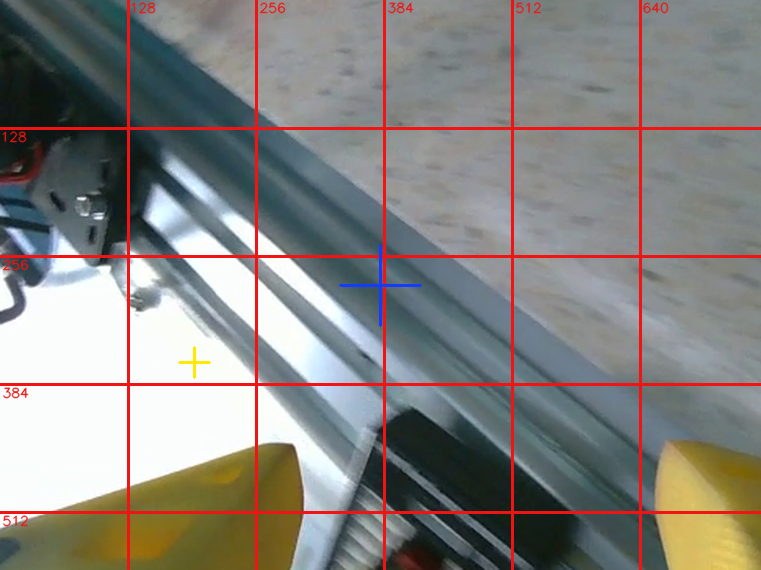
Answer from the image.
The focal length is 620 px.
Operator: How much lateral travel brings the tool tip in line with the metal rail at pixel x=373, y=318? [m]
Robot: 0.035 to the left
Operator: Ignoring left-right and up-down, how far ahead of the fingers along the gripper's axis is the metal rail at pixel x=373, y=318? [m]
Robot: 0.114
